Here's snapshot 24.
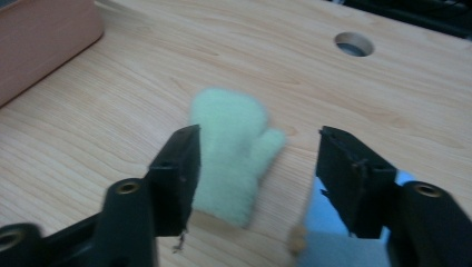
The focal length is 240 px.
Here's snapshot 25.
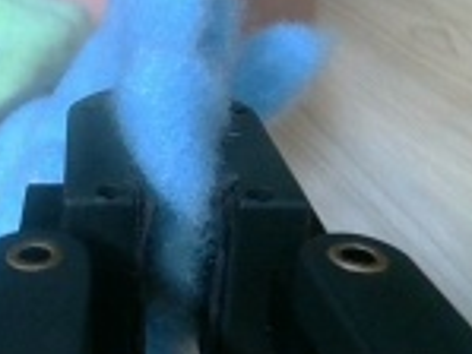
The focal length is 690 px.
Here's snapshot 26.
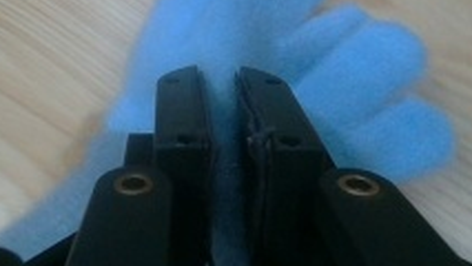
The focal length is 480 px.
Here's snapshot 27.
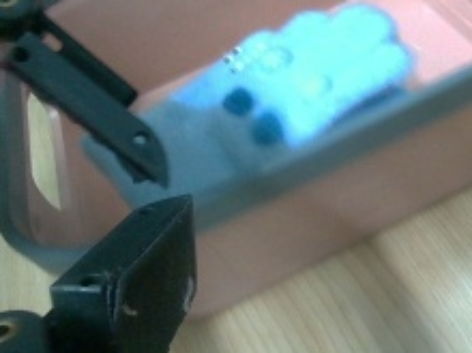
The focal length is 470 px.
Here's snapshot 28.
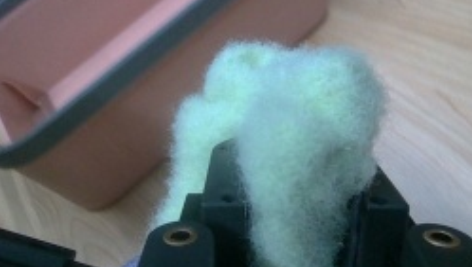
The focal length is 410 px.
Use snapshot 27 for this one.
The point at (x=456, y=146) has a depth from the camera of 0.179 m.
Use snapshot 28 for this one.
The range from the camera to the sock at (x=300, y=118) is 0.076 m.
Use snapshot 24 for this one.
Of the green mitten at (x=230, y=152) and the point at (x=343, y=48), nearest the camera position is the green mitten at (x=230, y=152).
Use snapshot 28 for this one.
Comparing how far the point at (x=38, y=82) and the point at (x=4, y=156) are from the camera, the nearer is the point at (x=4, y=156).
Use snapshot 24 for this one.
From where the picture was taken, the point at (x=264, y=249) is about 0.170 m away.
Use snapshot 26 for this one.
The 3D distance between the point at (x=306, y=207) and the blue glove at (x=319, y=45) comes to 0.082 m.
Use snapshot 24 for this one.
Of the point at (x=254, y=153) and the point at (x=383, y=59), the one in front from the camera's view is the point at (x=254, y=153).
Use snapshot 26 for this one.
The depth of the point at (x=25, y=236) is 0.128 m.
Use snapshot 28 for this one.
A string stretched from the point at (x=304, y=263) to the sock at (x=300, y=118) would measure 0.028 m.
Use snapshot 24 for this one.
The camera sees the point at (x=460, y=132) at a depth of 0.236 m.
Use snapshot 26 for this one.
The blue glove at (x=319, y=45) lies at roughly 0.150 m from the camera.
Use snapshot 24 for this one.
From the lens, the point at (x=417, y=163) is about 0.214 m away.
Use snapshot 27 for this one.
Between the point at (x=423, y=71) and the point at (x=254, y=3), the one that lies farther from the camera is the point at (x=254, y=3).
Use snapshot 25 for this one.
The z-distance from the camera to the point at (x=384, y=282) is 0.072 m.
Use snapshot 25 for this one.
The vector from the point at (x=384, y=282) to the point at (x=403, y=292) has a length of 0.002 m.
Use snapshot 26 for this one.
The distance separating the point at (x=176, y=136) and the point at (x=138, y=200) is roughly 0.015 m.
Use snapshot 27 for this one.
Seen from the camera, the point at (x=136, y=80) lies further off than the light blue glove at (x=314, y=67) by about 0.125 m.
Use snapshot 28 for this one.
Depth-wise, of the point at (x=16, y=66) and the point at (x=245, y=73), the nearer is the point at (x=245, y=73).
